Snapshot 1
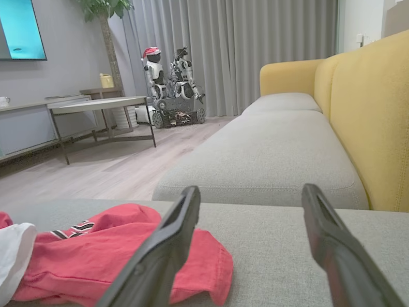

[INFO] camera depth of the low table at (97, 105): 2.15 metres
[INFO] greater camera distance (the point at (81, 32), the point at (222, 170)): the point at (81, 32)
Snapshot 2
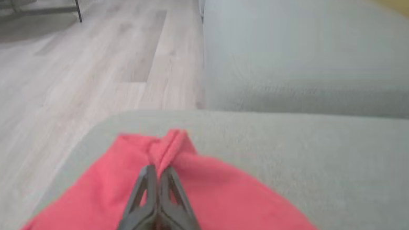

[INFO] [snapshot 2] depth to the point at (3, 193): 0.63 metres
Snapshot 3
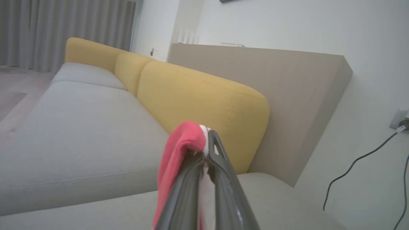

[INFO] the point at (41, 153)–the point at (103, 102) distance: 0.52 metres
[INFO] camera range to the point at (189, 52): 1.37 metres
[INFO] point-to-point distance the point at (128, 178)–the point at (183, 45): 1.35 metres
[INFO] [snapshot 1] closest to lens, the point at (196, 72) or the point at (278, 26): the point at (278, 26)
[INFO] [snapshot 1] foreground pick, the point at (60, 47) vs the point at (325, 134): the point at (325, 134)
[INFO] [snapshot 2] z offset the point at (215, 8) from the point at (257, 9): 0.20 metres
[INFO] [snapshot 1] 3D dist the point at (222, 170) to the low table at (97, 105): 1.74 metres
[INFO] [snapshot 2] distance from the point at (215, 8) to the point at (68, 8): 1.39 metres
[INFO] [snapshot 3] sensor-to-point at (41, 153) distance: 0.40 metres
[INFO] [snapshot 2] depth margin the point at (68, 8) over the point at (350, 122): 1.49 metres
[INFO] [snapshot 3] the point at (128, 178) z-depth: 0.47 metres
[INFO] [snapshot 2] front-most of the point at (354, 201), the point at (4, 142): the point at (354, 201)
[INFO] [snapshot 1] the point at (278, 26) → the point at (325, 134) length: 2.93 metres
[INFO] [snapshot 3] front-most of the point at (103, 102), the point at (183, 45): the point at (103, 102)
